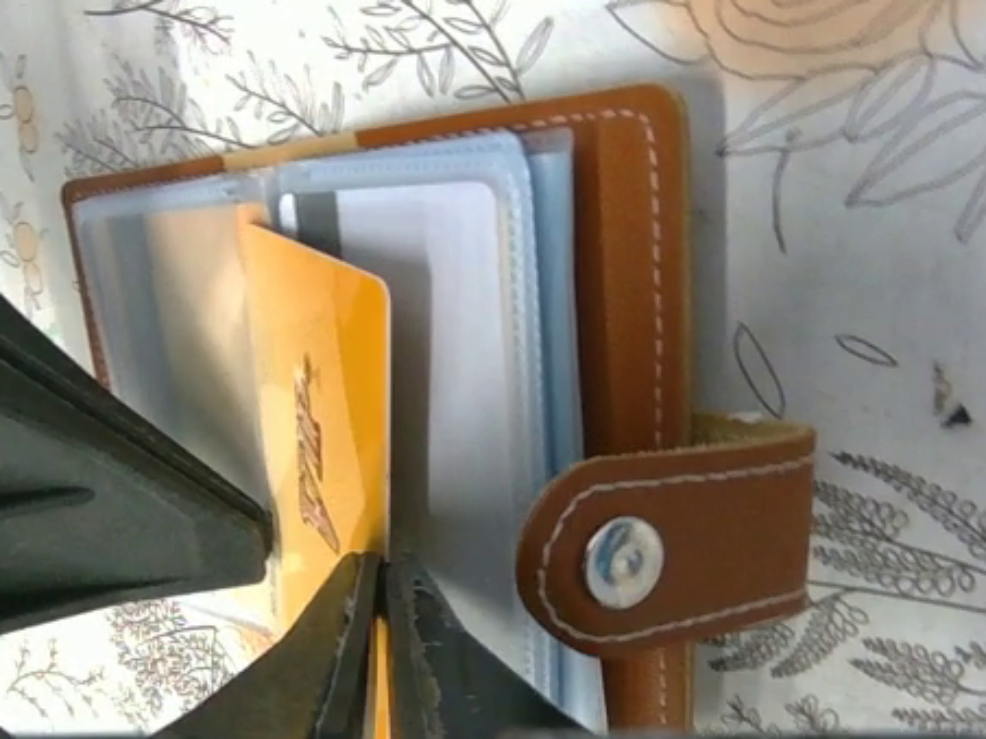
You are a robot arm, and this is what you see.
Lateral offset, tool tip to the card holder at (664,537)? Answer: Close to 3.1 centimeters to the right.
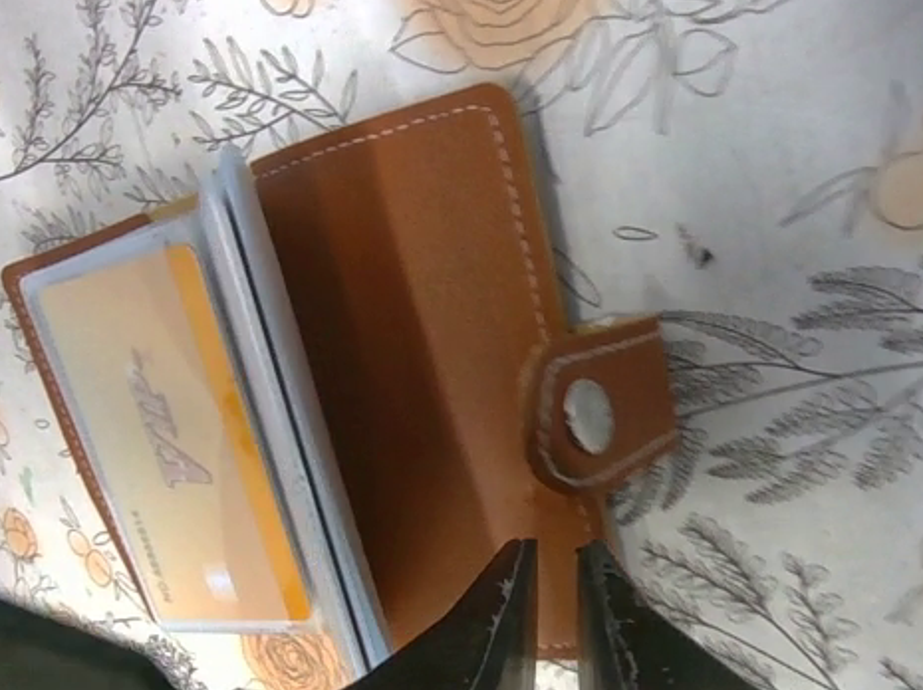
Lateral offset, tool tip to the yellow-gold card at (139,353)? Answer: Close to 8.2 centimeters to the left.
